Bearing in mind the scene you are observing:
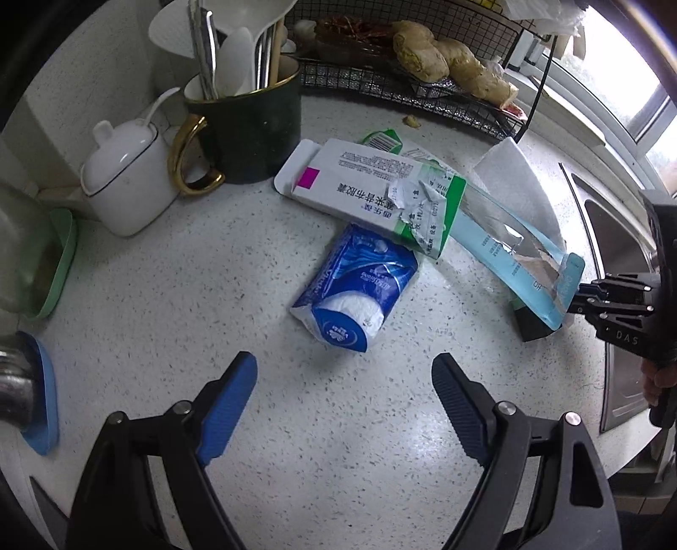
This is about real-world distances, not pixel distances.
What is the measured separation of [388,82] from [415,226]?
20.2 cm

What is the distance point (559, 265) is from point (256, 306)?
24.0 cm

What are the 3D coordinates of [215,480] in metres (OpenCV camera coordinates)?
(-0.087, 0.139, 0.127)

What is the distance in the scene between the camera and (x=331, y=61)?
211 mm

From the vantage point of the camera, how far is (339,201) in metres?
0.175

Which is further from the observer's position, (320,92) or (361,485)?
(320,92)

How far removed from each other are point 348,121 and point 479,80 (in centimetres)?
16.2

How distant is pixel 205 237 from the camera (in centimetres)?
19.0

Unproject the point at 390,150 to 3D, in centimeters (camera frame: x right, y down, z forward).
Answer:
(4.5, -11.7, 20.6)

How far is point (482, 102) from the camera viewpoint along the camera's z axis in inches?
8.46

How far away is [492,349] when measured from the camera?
0.176m

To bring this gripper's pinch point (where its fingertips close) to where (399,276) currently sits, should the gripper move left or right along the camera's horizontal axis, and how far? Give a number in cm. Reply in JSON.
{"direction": "right", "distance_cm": 3.9}

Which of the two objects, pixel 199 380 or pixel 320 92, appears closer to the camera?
pixel 199 380

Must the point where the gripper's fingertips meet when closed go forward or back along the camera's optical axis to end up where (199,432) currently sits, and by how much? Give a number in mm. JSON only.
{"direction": "back", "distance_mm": 70}

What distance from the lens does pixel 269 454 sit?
140 millimetres

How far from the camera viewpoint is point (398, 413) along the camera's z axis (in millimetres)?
156

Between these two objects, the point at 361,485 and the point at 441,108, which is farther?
the point at 441,108

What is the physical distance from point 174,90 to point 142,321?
188mm

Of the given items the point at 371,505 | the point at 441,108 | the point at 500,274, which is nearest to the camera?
the point at 371,505

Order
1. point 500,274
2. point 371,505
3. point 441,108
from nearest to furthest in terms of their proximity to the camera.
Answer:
point 371,505 < point 500,274 < point 441,108

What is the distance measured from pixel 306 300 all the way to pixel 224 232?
9.3 centimetres

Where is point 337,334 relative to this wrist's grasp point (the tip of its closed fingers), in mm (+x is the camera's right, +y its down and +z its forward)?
(-1, -6, 13)

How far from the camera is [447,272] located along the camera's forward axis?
196 mm

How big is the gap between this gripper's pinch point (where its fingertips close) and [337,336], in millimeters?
14

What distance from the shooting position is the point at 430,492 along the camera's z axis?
0.135 meters

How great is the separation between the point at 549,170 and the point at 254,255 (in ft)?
1.430

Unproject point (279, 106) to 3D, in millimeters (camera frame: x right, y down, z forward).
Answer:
(-42, -124, 149)
